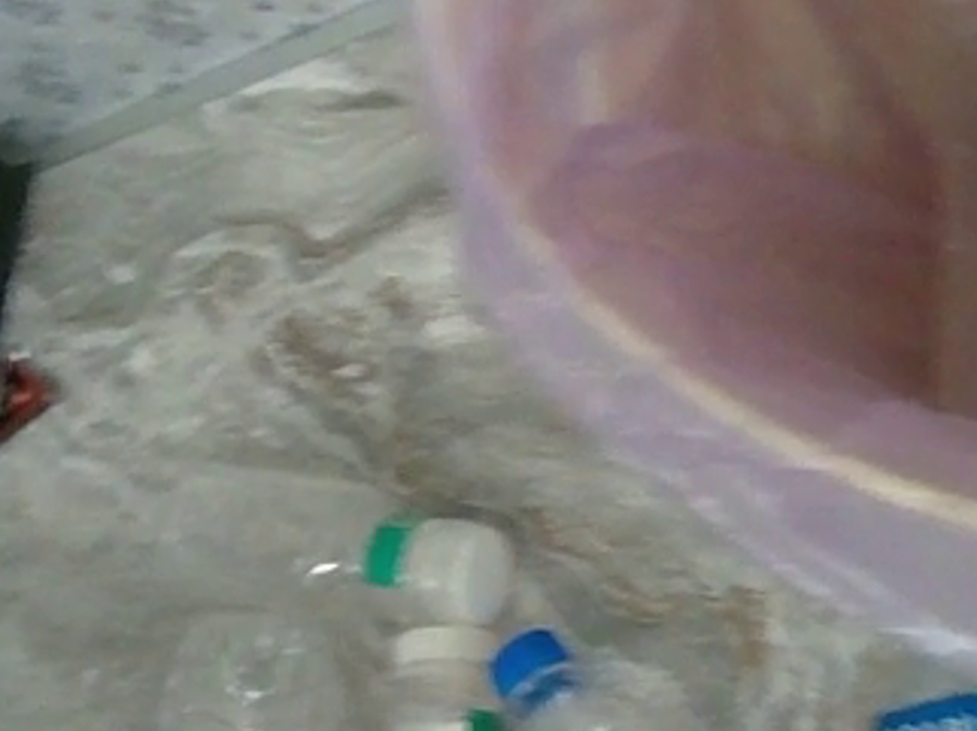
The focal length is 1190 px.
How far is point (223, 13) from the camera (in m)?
0.727
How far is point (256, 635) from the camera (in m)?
0.554
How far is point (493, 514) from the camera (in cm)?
51.2
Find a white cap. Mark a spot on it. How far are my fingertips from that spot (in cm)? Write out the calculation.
Where the fingertips would meet: at (539, 686), depth: about 9.3 cm
White cap: at (456, 568), depth: about 45.6 cm
Forward = object depth - fingertip depth = 45.6 - 9.3 = 36.3 cm
Right of the fingertips: about -2.8 cm
Down from the fingertips: about 9.2 cm
Distance = sqrt(forward^2 + right^2 + down^2) = sqrt(36.3^2 + (-2.8)^2 + 9.2^2) = 37.6 cm
